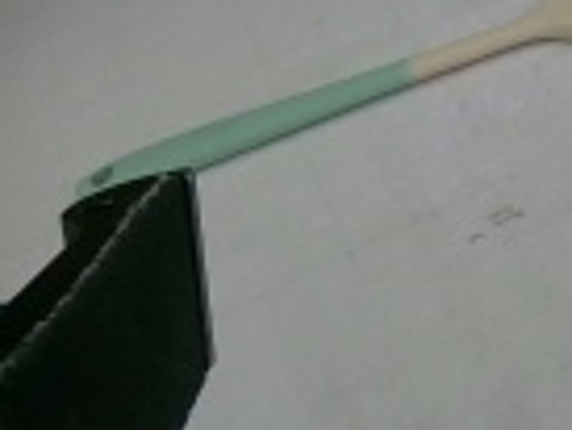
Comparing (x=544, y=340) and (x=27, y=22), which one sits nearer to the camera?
(x=544, y=340)

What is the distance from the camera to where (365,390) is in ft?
0.684

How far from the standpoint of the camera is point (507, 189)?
0.765ft

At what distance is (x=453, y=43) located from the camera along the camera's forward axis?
0.278m

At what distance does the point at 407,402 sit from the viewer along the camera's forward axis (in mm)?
202

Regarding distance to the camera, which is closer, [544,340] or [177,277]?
[177,277]

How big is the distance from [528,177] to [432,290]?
0.138 ft

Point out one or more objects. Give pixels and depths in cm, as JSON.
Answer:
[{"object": "brush", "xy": [419, 81], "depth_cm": 27.3}]

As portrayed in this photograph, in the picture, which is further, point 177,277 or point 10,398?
point 177,277

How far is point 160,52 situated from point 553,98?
0.150 meters

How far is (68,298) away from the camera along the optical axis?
7.8 centimetres

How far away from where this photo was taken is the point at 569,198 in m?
0.223

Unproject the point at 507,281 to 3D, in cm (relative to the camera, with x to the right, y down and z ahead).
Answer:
(5.3, 1.6, 21.3)

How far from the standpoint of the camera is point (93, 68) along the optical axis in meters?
0.345

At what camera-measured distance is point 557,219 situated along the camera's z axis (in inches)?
8.69

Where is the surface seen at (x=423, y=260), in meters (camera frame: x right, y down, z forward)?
(0.035, 0.012, 0.228)

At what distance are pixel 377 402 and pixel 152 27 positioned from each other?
0.197 m

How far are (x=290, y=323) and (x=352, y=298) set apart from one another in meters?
0.017
